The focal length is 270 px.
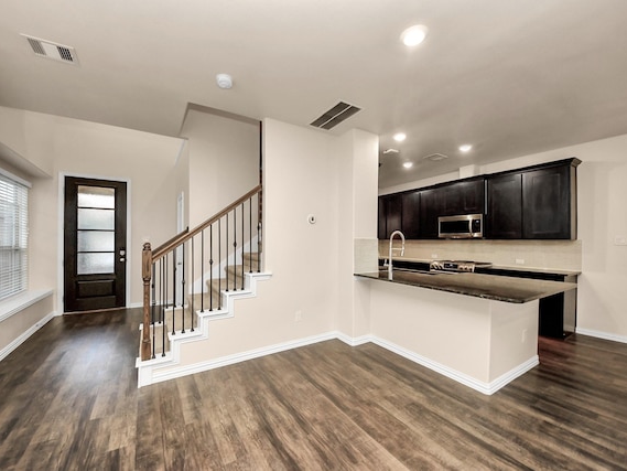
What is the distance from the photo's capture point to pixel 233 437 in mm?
1844

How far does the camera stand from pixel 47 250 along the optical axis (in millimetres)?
4389

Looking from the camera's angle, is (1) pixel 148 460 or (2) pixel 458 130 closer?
(1) pixel 148 460

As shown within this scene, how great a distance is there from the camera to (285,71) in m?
2.28

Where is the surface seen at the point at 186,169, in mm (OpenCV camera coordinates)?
(-2021, -1047, 4237)

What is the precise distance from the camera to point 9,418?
6.25 ft

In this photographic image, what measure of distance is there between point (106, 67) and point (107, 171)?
138 inches

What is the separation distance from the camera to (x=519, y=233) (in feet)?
14.5

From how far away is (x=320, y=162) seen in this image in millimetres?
3612

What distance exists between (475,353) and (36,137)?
6.13m

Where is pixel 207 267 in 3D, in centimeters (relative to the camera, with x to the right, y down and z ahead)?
(-164, 49, 413)

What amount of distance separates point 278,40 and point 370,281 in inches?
111

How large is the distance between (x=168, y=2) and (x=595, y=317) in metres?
5.94

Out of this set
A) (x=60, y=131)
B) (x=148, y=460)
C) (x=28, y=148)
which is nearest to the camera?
(x=148, y=460)

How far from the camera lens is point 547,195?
419 cm

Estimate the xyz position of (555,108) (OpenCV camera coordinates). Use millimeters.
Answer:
(2554, -1344, 3066)

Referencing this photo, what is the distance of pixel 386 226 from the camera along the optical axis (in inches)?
263

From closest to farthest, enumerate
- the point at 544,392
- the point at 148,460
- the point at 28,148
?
the point at 148,460, the point at 544,392, the point at 28,148

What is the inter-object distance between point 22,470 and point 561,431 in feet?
11.2

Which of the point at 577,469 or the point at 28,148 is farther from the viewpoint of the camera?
the point at 28,148

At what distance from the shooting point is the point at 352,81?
2.45 metres

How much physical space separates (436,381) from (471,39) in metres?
2.83

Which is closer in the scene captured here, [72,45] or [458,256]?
[72,45]
